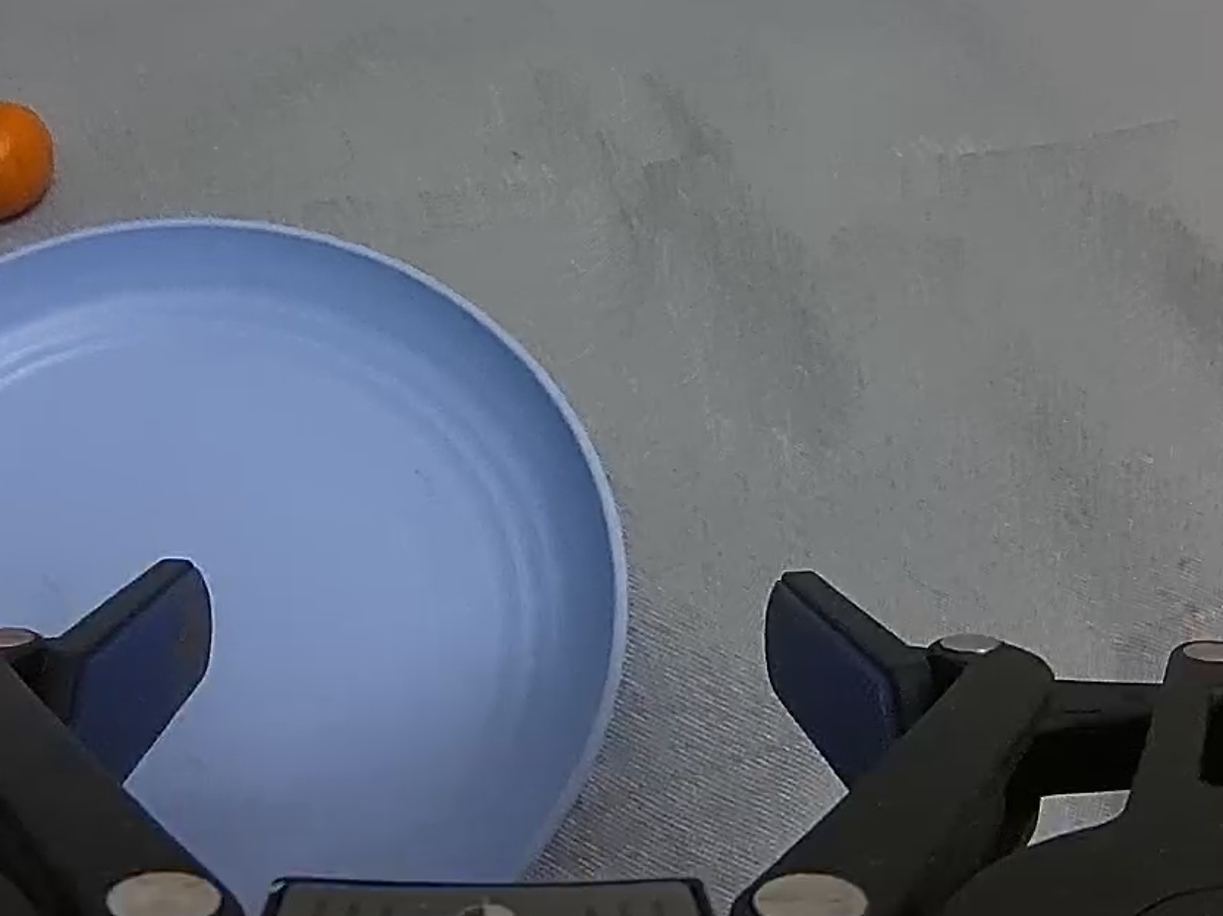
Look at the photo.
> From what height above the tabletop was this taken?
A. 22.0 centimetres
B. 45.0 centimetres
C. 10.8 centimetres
A. 22.0 centimetres
